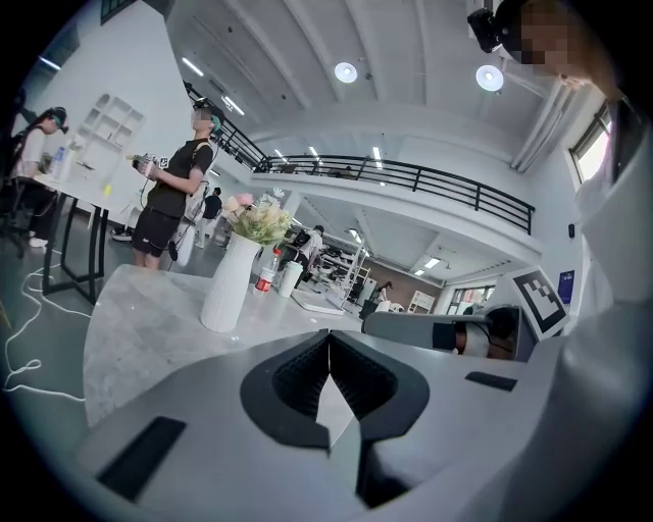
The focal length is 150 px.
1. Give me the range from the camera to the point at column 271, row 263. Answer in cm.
65 centimetres
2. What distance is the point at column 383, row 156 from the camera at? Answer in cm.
582 centimetres
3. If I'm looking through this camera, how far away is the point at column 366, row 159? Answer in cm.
343 centimetres
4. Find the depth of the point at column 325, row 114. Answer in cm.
443 centimetres
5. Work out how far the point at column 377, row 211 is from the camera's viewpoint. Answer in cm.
304 centimetres
